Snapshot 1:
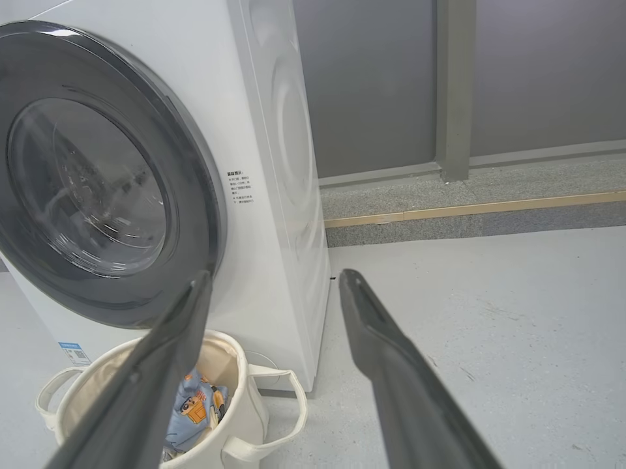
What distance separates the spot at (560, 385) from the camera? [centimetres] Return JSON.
{"result_cm": 64.5}
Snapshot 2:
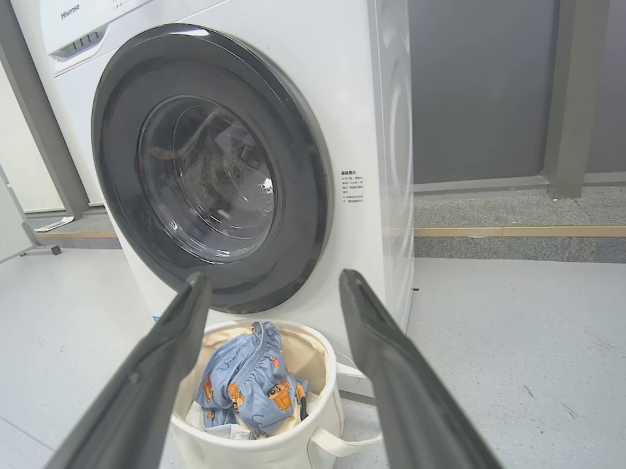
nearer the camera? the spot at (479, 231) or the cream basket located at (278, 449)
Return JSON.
{"result": "cream basket located at (278, 449)"}
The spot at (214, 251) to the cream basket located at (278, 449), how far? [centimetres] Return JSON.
{"result_cm": 36.8}
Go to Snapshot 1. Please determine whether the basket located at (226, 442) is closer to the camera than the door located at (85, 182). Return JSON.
{"result": true}
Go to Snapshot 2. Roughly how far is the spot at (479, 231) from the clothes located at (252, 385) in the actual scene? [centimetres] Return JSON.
{"result_cm": 90.8}
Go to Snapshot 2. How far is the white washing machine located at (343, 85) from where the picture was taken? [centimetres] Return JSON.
{"result_cm": 41.9}
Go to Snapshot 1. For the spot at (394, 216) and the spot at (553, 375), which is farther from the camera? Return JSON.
{"result": "spot at (394, 216)"}
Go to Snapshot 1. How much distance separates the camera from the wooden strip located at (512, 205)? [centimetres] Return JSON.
{"result_cm": 108.6}
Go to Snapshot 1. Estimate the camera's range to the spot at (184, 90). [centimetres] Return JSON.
{"result_cm": 39.6}
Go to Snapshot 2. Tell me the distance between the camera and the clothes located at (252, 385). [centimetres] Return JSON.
{"result_cm": 49.4}
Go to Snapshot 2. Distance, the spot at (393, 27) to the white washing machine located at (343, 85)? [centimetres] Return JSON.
{"result_cm": 20.9}
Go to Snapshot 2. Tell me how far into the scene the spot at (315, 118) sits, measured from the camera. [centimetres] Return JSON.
{"result_cm": 44.8}
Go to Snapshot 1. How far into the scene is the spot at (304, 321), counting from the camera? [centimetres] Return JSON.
{"result_cm": 61.3}
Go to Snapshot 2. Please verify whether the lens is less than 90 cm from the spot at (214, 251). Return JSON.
{"result": true}
